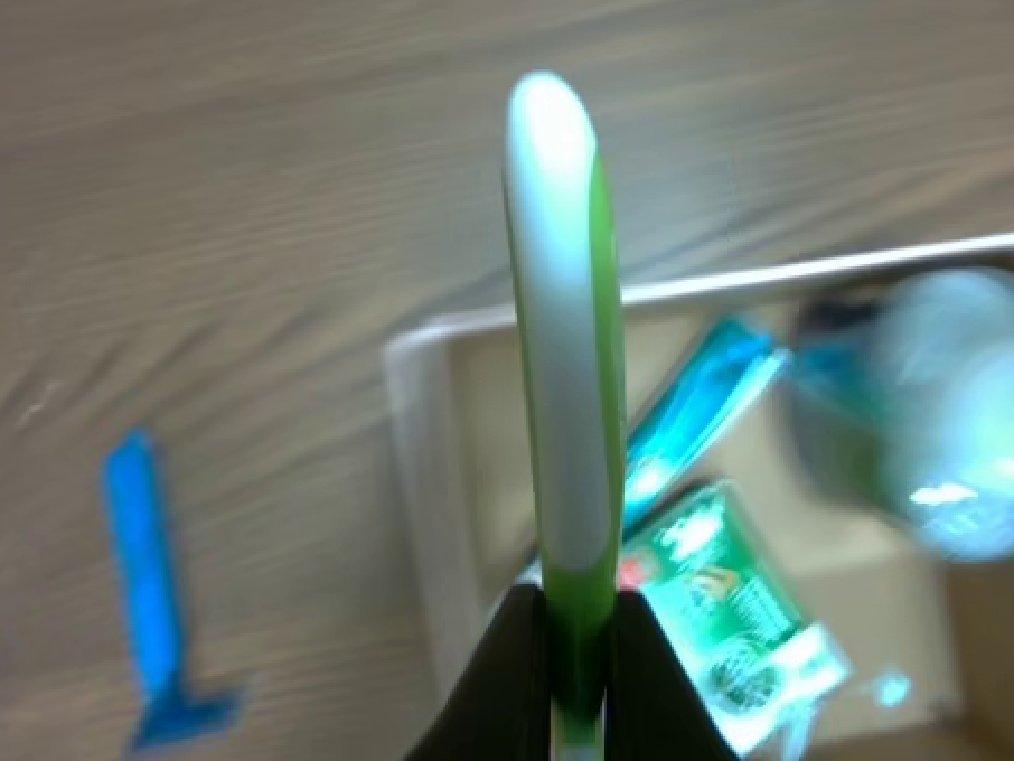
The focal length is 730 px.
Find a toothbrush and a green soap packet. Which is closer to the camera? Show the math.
Toothbrush: at (556, 191), depth ≈ 6.6 cm
Green soap packet: at (759, 656), depth ≈ 26.6 cm
Depths: 6.6 < 26.6
Answer: toothbrush
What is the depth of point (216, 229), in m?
0.29
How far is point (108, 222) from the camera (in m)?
0.29
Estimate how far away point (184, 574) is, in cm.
28.7
